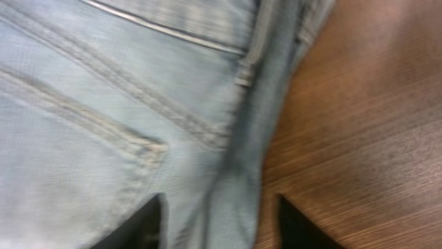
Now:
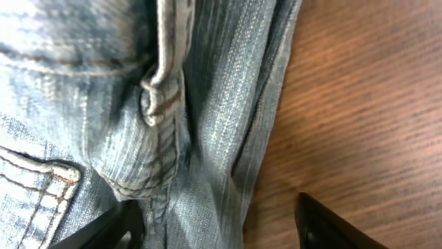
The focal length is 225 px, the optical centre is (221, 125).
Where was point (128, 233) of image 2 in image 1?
on the gripper
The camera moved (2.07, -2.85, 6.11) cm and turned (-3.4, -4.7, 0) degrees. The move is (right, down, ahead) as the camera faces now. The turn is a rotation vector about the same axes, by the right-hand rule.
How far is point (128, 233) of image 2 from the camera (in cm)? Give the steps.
Match in image 1: it moves with the camera, so can't triangulate
Depth by eye: about 8.0 cm
